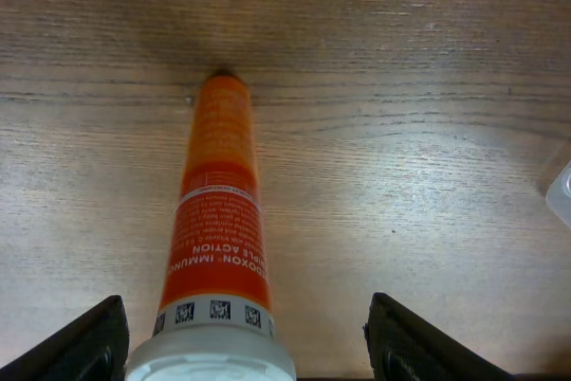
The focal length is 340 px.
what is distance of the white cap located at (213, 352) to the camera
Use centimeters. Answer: 6.1 centimetres
